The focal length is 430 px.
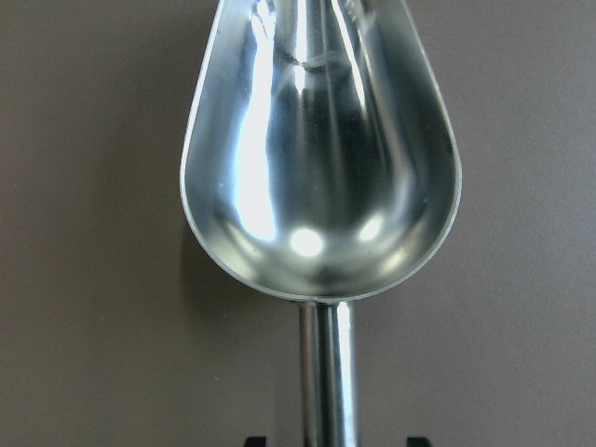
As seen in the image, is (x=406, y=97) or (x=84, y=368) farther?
(x=84, y=368)

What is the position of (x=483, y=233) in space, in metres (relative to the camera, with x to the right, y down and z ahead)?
(0.081, 0.005, 0.189)

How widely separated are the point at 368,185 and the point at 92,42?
0.147 m

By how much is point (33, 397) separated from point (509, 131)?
0.239 meters

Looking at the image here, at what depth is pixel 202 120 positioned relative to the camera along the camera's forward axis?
5.81 inches

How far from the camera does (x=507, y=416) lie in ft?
0.594

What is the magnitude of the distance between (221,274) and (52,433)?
0.098 m

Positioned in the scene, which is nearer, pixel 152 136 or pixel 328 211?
pixel 328 211

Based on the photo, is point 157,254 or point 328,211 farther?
point 157,254

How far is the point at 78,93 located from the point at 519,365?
0.230m

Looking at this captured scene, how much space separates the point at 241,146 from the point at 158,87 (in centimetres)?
7.2

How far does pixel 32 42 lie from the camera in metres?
0.200

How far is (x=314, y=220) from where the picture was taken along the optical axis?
151 millimetres

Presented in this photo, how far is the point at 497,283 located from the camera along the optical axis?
0.187 meters

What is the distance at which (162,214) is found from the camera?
0.628ft

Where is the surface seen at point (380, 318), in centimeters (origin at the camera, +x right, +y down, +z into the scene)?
(3.5, 4.2, 18.6)

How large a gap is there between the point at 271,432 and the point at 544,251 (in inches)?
5.55

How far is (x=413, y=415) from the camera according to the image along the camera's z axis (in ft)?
0.596

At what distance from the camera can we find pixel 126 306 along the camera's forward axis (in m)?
0.188

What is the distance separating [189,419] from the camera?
0.182 metres

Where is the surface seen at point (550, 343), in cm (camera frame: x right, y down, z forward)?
(10.8, 5.2, 18.4)
